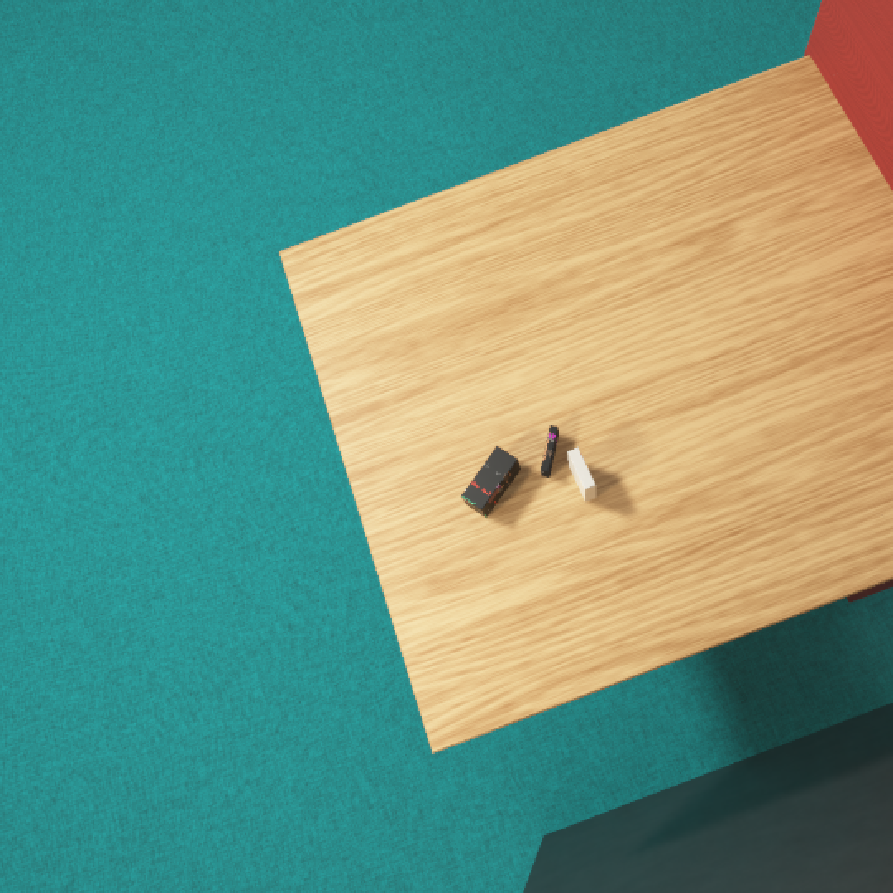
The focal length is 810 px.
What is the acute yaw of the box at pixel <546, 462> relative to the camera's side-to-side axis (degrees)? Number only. 76
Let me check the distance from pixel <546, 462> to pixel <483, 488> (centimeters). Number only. 8.5
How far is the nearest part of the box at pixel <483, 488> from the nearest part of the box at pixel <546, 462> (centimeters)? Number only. 2.8
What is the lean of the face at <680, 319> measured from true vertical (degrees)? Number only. 90
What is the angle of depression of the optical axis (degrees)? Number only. 70
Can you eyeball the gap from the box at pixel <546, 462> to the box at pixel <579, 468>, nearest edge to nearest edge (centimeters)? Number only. 2.1
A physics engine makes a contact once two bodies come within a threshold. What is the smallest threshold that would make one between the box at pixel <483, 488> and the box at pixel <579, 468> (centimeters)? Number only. 6.1
